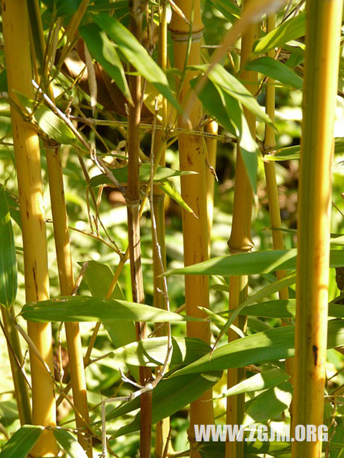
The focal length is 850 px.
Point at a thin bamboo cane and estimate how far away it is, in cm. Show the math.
Position in the image: (241, 238)
Edges: (228, 457), (251, 0)
Size in pixels = sqrt((251 - 228)^2 + (457 - 0)^2) = 458 px
Real size ≈ 40.2 cm
Depth = focal length * real size / size in pixels = 850 * 40.2 / 458 = 74.6 cm
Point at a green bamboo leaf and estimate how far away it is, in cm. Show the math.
Position in the image: (96, 310)
Edges: (22, 309), (202, 320)
Size in pixels = sqrt((202 - 22)^2 + (320 - 309)^2) = 180 px
Real size ≈ 14.1 cm
Depth = focal length * real size / size in pixels = 850 * 14.1 / 180 = 66.6 cm
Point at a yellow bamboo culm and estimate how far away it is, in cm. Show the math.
Position in the image: (271, 173)
Edges: (269, 17), (290, 374)
Size in pixels = sqrt((290 - 269)^2 + (374 - 17)^2) = 358 px
Real size ≈ 34.3 cm
Depth = focal length * real size / size in pixels = 850 * 34.3 / 358 = 81.4 cm
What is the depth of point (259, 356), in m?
0.68
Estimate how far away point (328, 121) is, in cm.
52.7
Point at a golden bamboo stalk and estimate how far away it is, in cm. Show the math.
Position in the image: (192, 193)
Edges: (188, 0), (198, 457)
Size in pixels = sqrt((198 - 188)^2 + (457 - 0)^2) = 457 px
Real size ≈ 40.5 cm
Depth = focal length * real size / size in pixels = 850 * 40.5 / 457 = 75.3 cm
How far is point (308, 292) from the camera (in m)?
0.55
